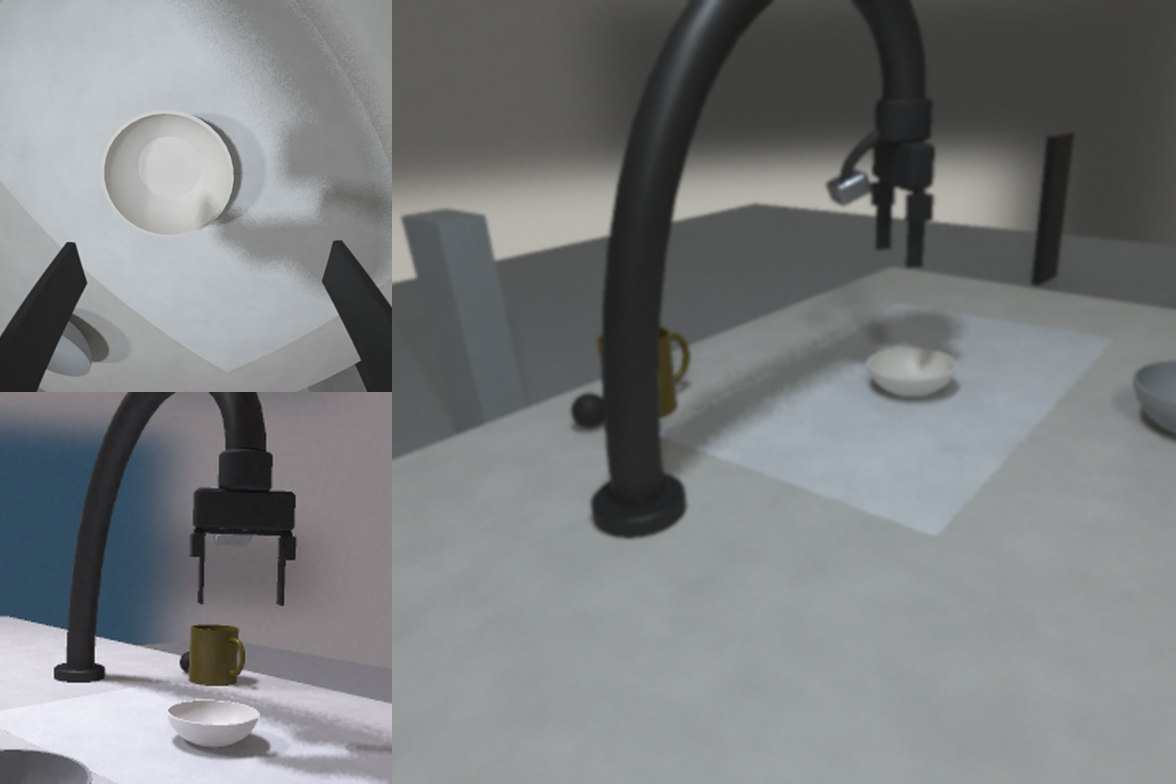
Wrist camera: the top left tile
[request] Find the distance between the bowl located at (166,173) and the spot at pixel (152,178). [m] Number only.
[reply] 0.015
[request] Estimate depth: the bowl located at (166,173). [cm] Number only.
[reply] 25.2
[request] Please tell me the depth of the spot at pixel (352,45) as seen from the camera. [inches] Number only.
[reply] 7.9
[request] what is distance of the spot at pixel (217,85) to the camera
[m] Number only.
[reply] 0.223
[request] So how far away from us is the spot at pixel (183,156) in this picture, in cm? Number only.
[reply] 24.5
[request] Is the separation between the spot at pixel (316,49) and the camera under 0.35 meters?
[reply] yes
